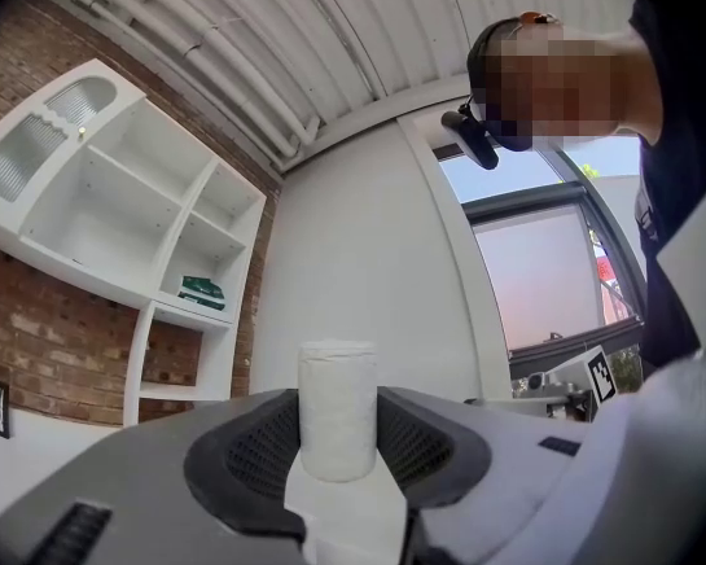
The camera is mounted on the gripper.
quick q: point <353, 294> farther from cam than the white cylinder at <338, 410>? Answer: yes
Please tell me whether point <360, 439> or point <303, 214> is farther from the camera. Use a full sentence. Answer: For point <360, 439> versus point <303, 214>, the deeper object is point <303, 214>.
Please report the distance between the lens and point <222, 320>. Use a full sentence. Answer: In camera coordinates, point <222, 320> has a depth of 58.6 cm.
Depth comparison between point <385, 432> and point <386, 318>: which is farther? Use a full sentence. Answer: For point <385, 432> versus point <386, 318>, the deeper object is point <386, 318>.
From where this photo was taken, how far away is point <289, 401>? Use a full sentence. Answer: Measured from the camera, point <289, 401> is 9.2 cm away.
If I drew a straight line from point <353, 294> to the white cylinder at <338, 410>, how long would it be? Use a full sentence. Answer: The estimated distance from the white cylinder at <338, 410> to point <353, 294> is 77.9 cm.
